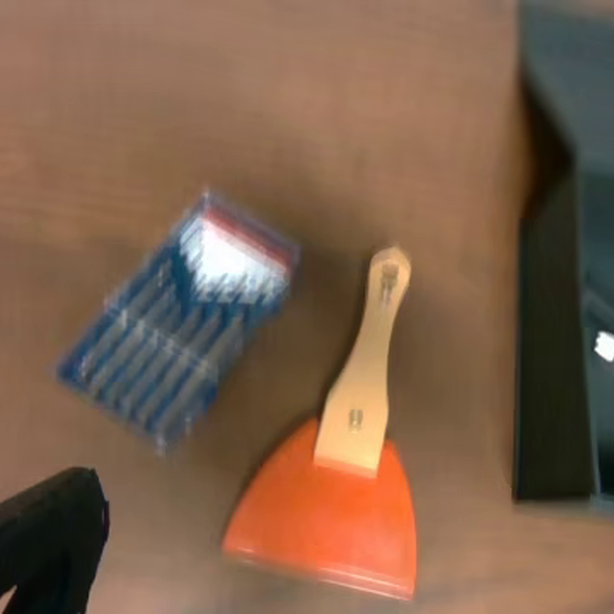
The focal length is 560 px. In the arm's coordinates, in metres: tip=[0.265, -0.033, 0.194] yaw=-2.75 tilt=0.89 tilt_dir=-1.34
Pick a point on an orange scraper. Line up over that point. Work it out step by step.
Orange scraper: pixel (321, 526)
Spot straight below the gripper: (297, 535)
Error right in the picture ≈ 0.010 m
Error up in the picture ≈ 0.004 m
Picture right, in the arm's axes = (cos(yaw), sin(yaw)) = (cos(-2.75), sin(-2.75)) = (-0.924, -0.382)
Picture up, in the arm's axes = (-sin(yaw), cos(yaw)) = (0.382, -0.924)
Move = error right × picture right + error up × picture up = 0.010 × (-0.924, -0.382) + 0.004 × (0.382, -0.924) = (-0.008, -0.008) m
Goal = tip + move = (0.265, -0.033) + (-0.008, -0.008) = (0.257, -0.041) m
Length of the move = √((-0.008)² + (-0.008)²) = 0.011 m
Lined up before the move (within 0.02 m)? 0.011 < 0.02, so yes
